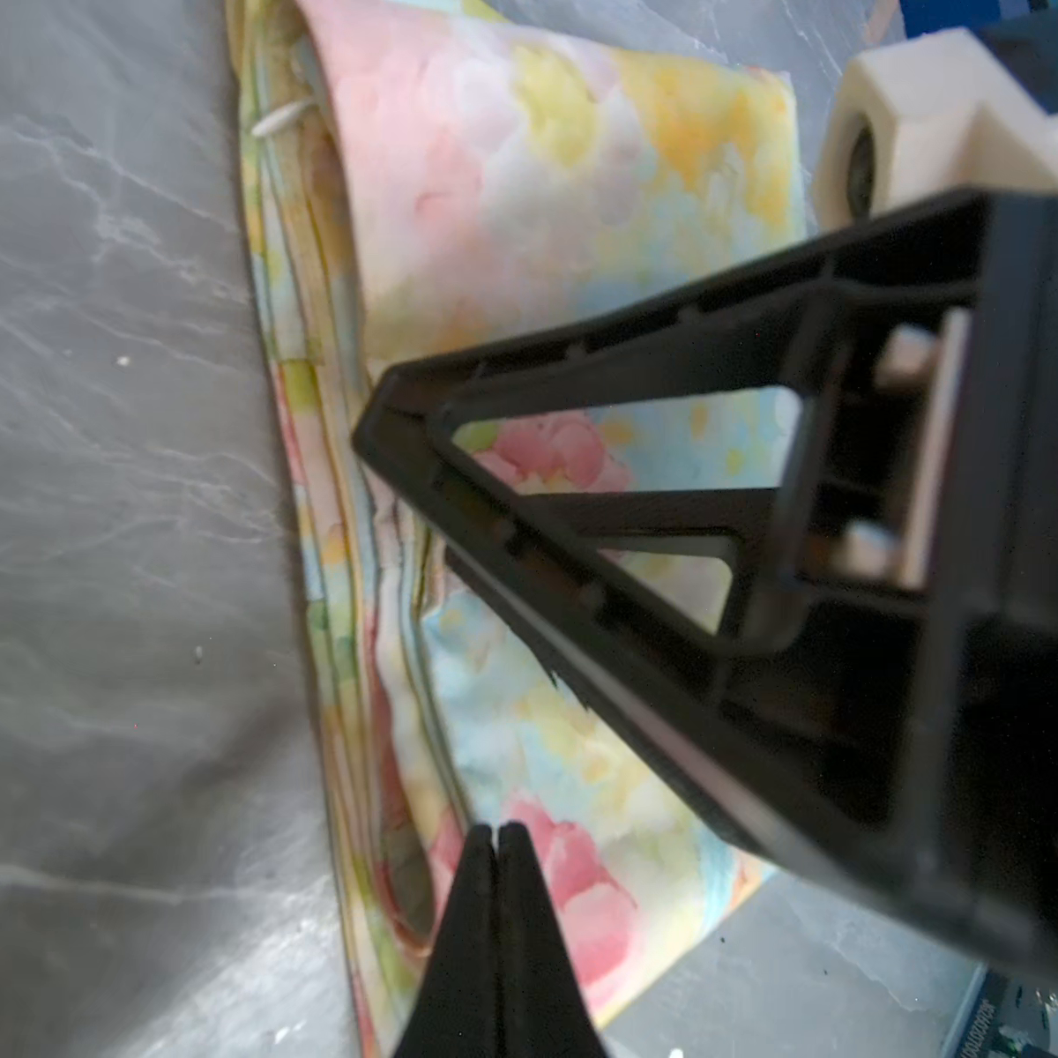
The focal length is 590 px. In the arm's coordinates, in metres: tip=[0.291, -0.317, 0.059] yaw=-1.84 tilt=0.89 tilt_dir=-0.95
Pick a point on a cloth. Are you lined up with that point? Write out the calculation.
Cloth: pixel (494, 178)
Where the gripper would land if lowered vertically: (385, 811)
Gap right in the image: about 0.001 m
Gap up in the image: about 0.116 m
Image right, in the arm's axes = (cos(yaw), sin(yaw)) = (cos(-1.84), sin(-1.84)) = (-0.266, -0.964)
Image up, in the arm's axes = (-sin(yaw), cos(yaw)) = (0.964, -0.266)
Move = gap right * image right + gap up * image up = 0.001 * (-0.266, -0.964) + 0.116 * (0.964, -0.266) = (0.112, -0.032) m
New position = tip + move = (0.291, -0.317) + (0.112, -0.032) = (0.403, -0.349) m
Distance to move = sqrt(0.112^2 + (-0.032)^2) = 0.116 m
Lined up (within 0.02 m)? 0.116 >= 0.02, so no
